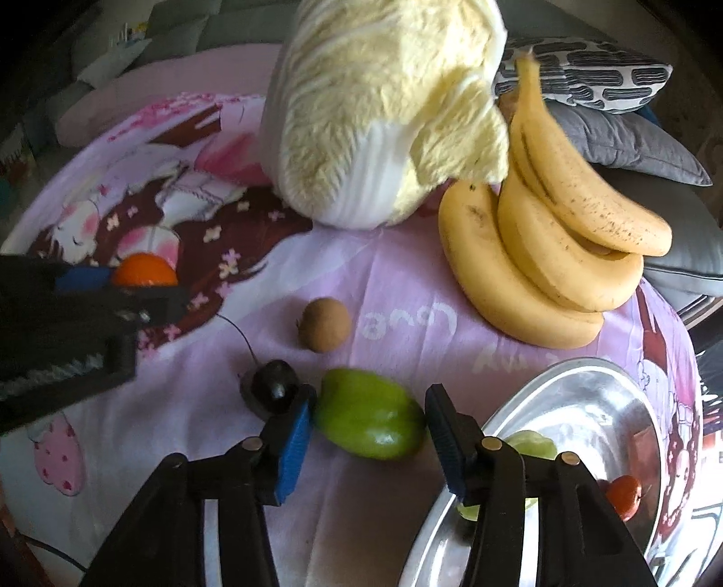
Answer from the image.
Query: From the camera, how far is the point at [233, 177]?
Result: 18.7 cm.
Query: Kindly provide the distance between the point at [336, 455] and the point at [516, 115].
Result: 19.0 cm.
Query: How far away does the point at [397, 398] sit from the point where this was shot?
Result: 10.3 cm.
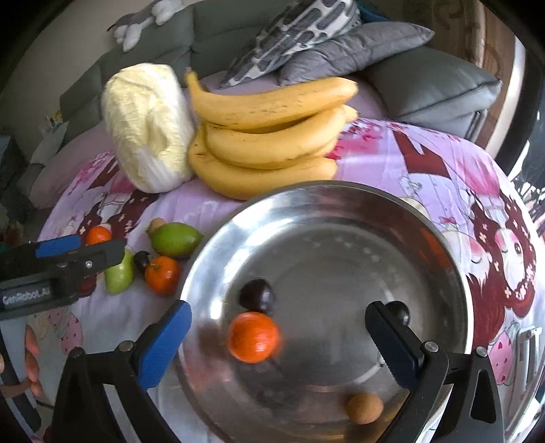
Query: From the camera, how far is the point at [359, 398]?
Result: 10.7 cm.
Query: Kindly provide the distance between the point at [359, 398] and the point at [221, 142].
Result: 25.5 cm.
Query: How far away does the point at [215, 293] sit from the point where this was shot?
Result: 16.8 cm.
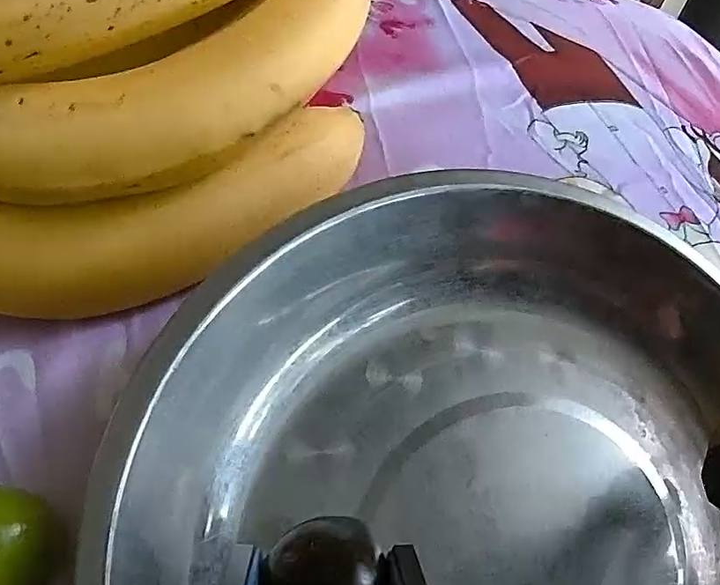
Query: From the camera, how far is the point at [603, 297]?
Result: 17.8 cm.
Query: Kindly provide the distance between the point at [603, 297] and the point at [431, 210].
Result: 7.1 cm.
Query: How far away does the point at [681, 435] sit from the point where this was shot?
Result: 16.3 cm.
